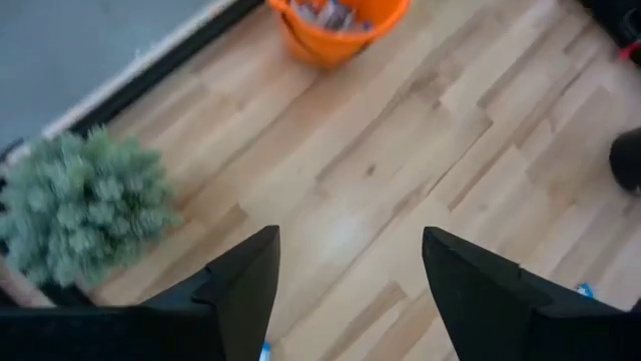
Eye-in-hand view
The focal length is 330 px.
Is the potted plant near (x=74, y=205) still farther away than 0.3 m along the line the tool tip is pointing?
Nope
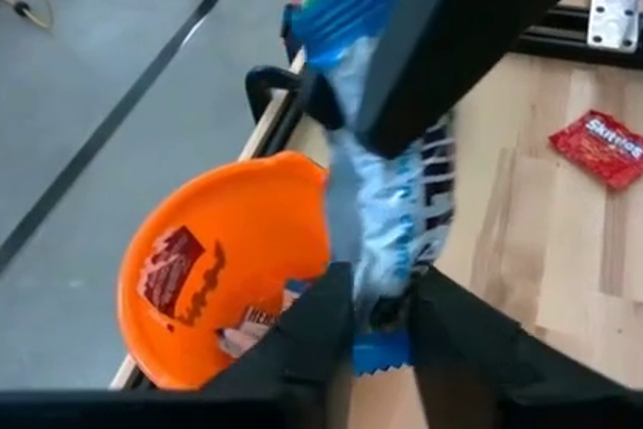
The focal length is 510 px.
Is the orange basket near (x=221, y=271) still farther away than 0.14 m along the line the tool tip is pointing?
Yep
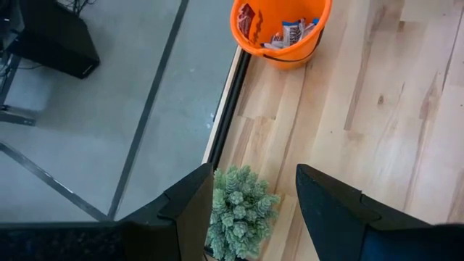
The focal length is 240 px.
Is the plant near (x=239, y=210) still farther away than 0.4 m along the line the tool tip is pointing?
Nope
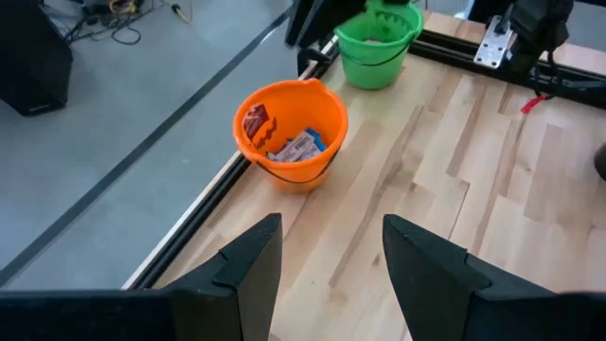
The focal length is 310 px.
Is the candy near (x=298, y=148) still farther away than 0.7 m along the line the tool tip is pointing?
Nope
